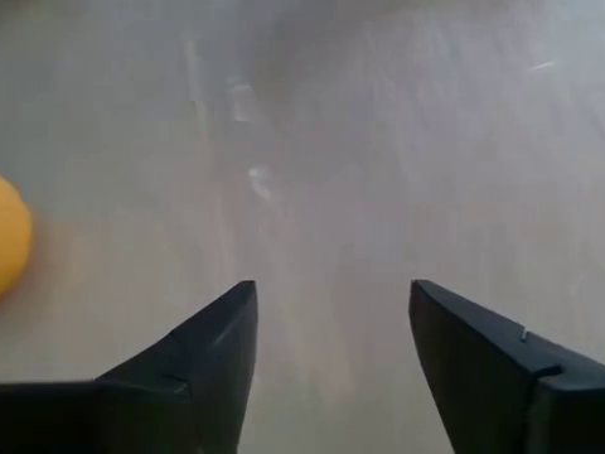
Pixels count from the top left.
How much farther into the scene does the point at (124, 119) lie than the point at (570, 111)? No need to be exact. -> 4 cm.
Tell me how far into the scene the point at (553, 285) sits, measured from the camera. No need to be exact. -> 20 cm.
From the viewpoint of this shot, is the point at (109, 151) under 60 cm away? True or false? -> True.
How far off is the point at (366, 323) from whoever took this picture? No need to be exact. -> 20 cm.
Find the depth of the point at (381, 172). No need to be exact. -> 24 cm.
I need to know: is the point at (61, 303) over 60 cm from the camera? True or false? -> False.
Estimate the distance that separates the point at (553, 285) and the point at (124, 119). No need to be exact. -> 28 cm.
